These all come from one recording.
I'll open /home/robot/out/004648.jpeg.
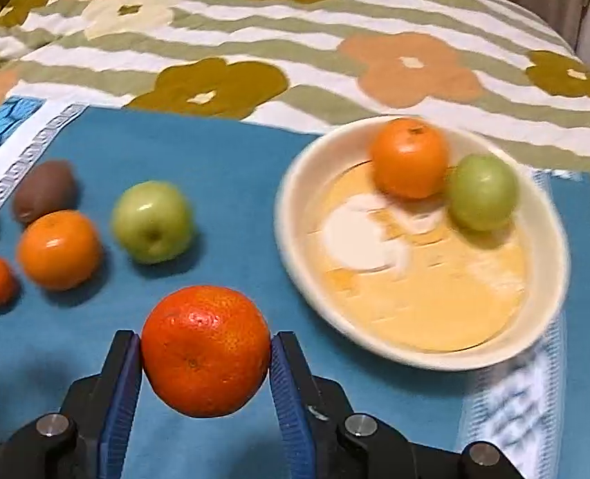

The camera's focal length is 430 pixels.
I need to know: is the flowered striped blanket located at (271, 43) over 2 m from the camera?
no
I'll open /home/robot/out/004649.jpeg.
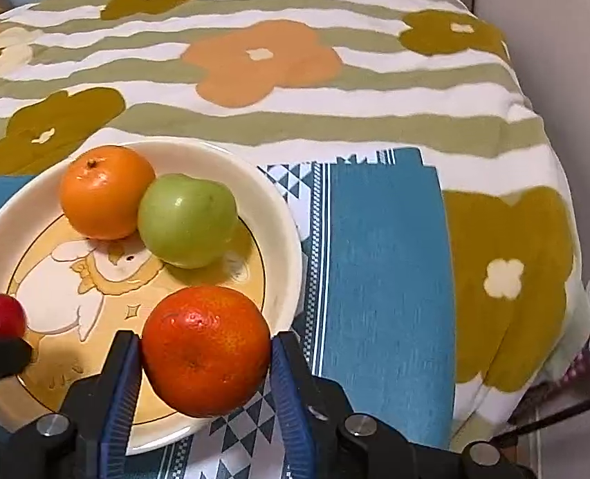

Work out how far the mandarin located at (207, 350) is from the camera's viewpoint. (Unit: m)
0.106 m
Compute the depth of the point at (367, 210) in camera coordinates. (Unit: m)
0.261 m
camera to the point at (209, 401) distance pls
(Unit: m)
0.106 m
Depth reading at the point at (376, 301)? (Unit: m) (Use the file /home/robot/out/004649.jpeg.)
0.224 m
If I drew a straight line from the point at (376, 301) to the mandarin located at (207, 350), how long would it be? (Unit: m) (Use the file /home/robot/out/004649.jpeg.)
0.136 m
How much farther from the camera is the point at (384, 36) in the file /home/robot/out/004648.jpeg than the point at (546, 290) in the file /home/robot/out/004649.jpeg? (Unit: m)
0.395 m
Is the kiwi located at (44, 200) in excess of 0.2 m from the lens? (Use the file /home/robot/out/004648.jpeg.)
yes
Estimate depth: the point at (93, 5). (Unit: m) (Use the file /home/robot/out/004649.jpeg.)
0.925 m
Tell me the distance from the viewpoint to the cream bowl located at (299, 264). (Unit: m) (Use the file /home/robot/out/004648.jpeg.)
0.239 m
